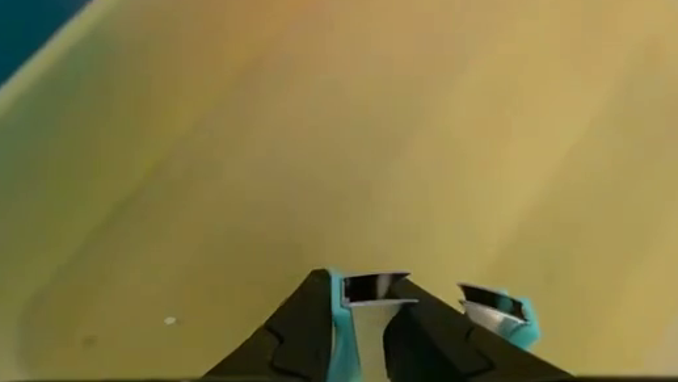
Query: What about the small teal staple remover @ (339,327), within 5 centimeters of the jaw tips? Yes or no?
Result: yes
